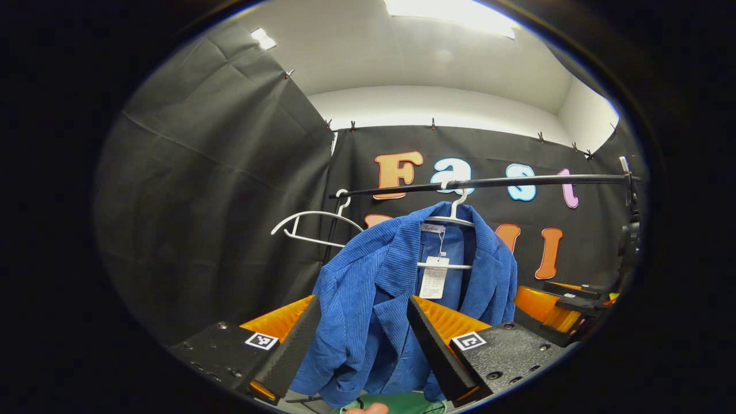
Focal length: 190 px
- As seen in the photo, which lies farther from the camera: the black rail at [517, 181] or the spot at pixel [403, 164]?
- The spot at pixel [403, 164]
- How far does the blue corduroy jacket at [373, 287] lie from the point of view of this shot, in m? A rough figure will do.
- 0.25 meters
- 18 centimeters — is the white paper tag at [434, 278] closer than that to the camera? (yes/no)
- No
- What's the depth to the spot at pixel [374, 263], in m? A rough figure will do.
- 0.26 meters
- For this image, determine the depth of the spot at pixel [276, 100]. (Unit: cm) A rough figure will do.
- 62 centimeters
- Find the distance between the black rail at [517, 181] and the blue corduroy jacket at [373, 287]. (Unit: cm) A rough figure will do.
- 31 centimeters
